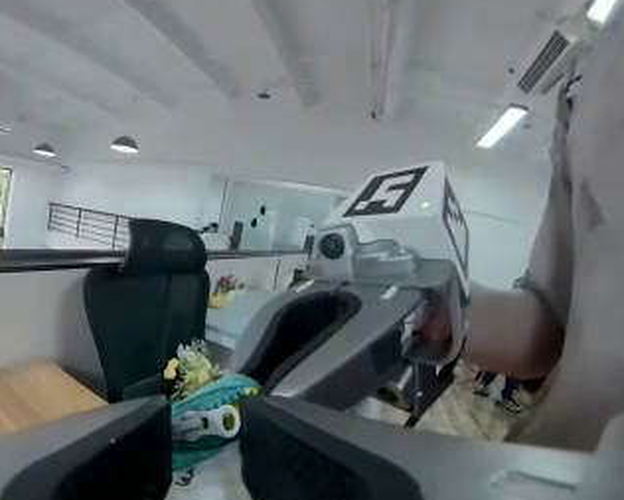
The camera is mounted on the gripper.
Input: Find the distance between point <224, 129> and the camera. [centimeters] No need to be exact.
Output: The camera is separated from point <224, 129> by 502 cm.
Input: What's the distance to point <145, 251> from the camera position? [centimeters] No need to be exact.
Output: Looking through the camera, point <145, 251> is about 74 cm away.
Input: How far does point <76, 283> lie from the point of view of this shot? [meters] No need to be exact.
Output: The z-distance from the camera to point <76, 283> is 0.62 m.
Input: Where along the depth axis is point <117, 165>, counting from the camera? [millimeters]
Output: From where the picture was taken, point <117, 165> is about 4877 mm away.
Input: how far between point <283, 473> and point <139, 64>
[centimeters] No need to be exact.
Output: Between point <283, 473> and point <139, 64>, the distance is 539 cm.
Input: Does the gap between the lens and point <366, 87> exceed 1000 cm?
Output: No.
